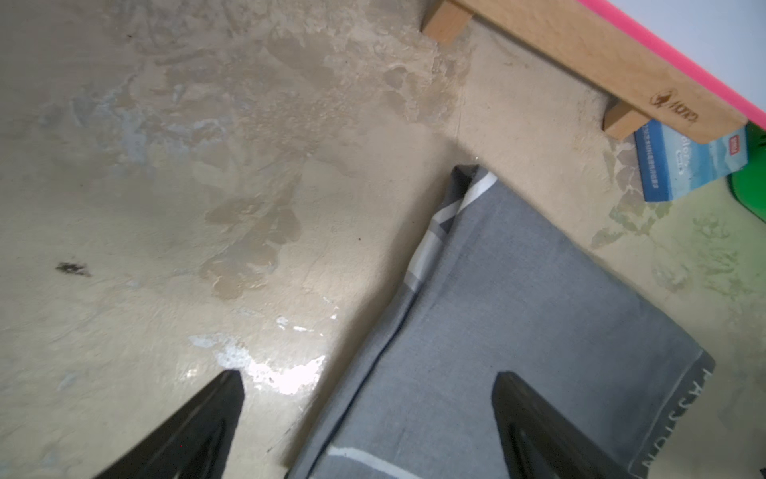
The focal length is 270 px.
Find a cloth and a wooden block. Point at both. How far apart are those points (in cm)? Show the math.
Cloth: pixel (504, 301), depth ≈ 18.4 cm
Wooden block: pixel (623, 118), depth ≈ 19.1 cm
Gap in the image plane ≈ 15.0 cm
Depth gap = 19.1 − 18.4 = 0.7 cm
Straight-line distance = √(gap in the image plane² + depth gap²) = √(15.0² + 0.7²) = 15.0 cm
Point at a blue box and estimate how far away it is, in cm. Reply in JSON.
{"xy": [679, 163], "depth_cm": 20.2}
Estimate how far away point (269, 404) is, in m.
0.154
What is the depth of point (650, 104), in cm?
15.3
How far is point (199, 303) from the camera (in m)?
0.142
